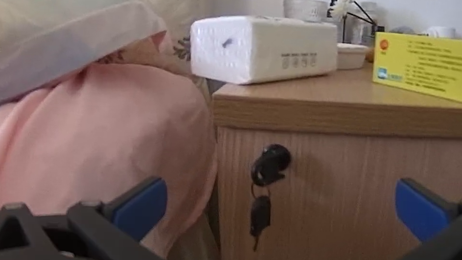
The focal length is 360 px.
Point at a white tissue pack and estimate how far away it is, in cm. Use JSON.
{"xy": [262, 50], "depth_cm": 30.5}
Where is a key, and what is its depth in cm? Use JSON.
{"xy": [262, 213], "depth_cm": 26.6}
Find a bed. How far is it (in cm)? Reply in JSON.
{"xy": [49, 124], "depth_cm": 23.2}
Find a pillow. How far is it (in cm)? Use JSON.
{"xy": [25, 43], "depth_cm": 26.3}
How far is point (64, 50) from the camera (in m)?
0.30
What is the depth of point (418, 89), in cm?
31.9
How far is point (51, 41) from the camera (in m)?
0.29
